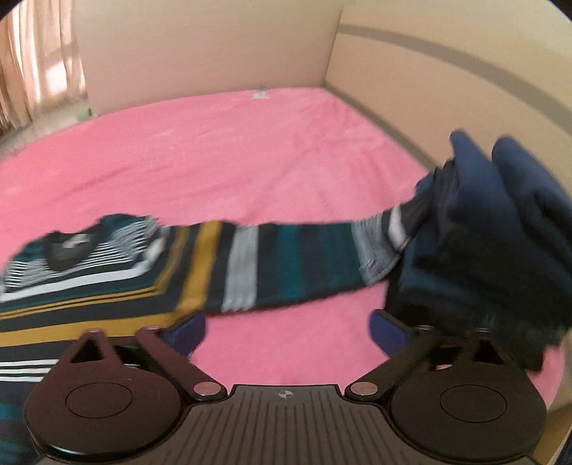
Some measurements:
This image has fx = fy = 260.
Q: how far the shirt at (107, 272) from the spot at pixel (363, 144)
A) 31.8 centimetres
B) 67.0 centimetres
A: B) 67.0 centimetres
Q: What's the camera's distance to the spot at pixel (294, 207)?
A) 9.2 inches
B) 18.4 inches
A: B) 18.4 inches
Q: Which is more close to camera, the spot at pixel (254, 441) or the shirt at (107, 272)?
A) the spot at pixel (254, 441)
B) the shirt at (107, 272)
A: A) the spot at pixel (254, 441)
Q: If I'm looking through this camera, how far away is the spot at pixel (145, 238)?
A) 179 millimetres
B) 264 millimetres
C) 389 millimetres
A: C) 389 millimetres
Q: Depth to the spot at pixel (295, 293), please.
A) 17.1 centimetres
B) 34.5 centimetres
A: B) 34.5 centimetres
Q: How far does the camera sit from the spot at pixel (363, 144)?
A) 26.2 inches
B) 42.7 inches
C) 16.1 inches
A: A) 26.2 inches
